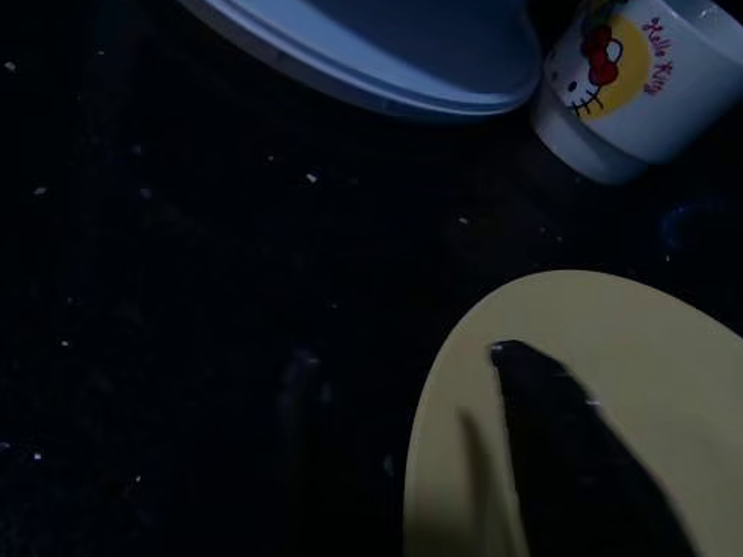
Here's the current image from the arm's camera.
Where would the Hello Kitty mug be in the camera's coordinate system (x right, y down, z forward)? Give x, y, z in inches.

[4.8, -3.6, 10.2]

